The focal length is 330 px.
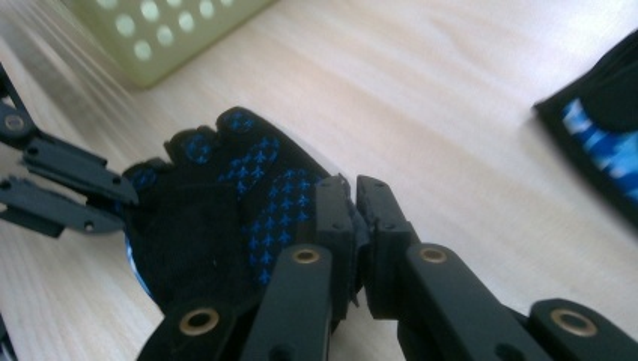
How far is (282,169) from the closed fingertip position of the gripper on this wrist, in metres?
0.03

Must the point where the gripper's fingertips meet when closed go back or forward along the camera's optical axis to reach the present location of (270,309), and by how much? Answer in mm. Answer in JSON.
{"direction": "back", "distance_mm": 58}

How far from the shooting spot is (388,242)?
0.248ft

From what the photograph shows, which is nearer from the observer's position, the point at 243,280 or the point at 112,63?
the point at 243,280

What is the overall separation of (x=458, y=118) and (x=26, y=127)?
17.9 centimetres

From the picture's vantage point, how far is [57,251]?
0.495 ft

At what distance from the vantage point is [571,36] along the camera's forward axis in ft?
0.58

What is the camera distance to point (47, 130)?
0.632 ft

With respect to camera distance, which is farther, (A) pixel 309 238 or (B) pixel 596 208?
(B) pixel 596 208

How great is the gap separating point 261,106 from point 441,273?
14.2cm

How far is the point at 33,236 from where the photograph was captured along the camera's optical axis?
15.7cm

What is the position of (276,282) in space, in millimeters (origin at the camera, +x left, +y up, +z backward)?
(8, -19, -61)

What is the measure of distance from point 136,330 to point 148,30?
0.15m

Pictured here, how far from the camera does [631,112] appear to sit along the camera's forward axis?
0.13m

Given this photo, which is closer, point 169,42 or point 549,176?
point 549,176

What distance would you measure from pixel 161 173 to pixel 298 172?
0.225 feet

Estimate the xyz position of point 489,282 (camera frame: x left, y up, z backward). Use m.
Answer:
(-0.064, -0.038, -0.121)

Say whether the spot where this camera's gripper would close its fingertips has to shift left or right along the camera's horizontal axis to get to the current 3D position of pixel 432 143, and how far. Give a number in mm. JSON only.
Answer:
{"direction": "right", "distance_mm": 45}

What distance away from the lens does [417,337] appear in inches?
2.59

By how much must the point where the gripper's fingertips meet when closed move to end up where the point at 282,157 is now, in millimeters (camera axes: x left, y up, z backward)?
(24, 16, -21)

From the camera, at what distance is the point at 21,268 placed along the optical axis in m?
0.15

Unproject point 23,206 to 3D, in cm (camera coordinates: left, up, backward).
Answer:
(10.3, -0.9, -11.3)

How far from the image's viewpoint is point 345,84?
0.591 feet

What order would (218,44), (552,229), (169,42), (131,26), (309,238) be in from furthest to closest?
1. (218,44)
2. (169,42)
3. (131,26)
4. (552,229)
5. (309,238)

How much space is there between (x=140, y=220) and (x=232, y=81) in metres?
0.10

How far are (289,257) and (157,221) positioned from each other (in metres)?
0.09

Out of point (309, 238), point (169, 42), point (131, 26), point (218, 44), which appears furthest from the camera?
point (218, 44)
